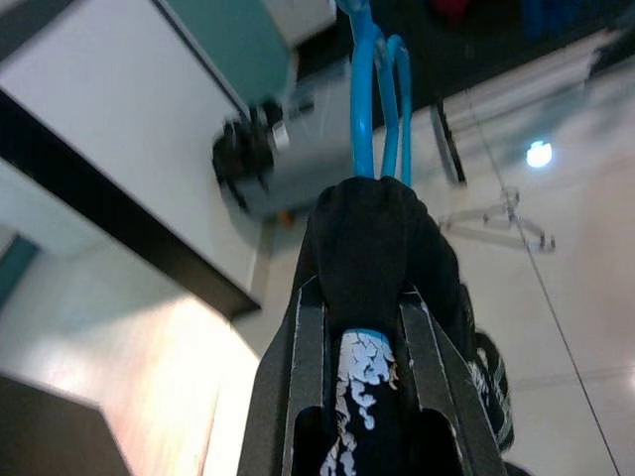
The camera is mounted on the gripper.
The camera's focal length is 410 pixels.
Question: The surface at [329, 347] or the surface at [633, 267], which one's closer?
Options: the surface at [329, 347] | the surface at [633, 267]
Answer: the surface at [329, 347]

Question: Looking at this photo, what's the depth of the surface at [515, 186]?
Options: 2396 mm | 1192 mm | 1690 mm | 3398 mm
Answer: 1192 mm

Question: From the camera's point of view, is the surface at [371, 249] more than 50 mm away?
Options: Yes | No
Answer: Yes

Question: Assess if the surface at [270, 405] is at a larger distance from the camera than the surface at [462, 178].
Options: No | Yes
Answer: No

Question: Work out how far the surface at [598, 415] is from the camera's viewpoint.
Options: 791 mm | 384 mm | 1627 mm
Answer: 791 mm

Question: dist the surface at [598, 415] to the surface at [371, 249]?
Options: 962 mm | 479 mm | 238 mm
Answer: 962 mm

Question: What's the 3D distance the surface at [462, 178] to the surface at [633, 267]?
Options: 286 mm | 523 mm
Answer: 523 mm

